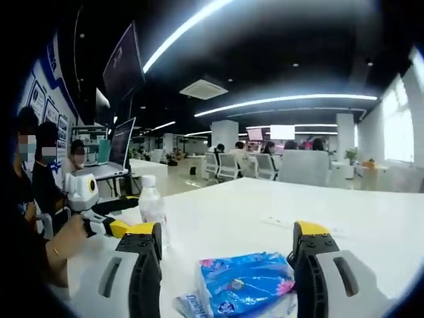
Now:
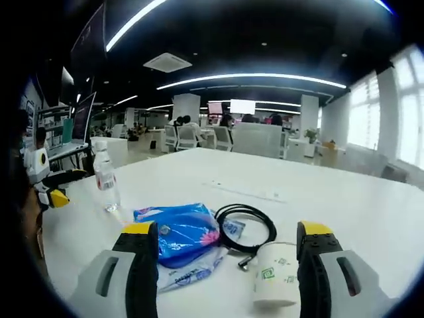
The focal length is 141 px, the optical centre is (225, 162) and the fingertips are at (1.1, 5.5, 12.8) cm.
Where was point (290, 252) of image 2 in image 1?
out of view
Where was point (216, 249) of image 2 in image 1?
[288, 296]
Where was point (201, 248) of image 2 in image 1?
[276, 298]
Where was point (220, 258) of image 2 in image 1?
[293, 306]
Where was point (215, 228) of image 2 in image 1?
[290, 277]
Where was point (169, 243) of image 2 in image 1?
[242, 298]
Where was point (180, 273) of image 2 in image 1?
out of view
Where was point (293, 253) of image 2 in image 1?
out of view
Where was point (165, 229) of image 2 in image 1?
[237, 284]
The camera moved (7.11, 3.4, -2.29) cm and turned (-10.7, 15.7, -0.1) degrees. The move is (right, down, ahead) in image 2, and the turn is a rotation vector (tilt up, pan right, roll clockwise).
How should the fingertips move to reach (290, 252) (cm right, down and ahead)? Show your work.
Same point in image 1: out of view, so can't triangulate
Depth ≈ 13.9 cm
Right of the camera ≈ 8.4 cm
Down from the camera ≈ 11.7 cm
From the fingertips = (right, down, depth) − fingertips = (8.4, 11.7, 13.9) − (1.1, 5.5, 12.8) = (7.3, 6.2, 1.1) cm
Would the fingertips close on that exact spot? no
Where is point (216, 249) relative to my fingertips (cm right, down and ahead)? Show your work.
Same point in image 1: (288, 296)
Lens distortion: too large to triangulate
Depth ≈ 20.6 cm
Right of the camera ≈ -1.4 cm
Down from the camera ≈ 14.9 cm
From the fingertips = (right, down, depth) − fingertips = (-1.4, 14.9, 20.6) − (1.1, 5.5, 12.8) = (-2.5, 9.4, 7.8) cm
Would the fingertips close on that exact spot? no
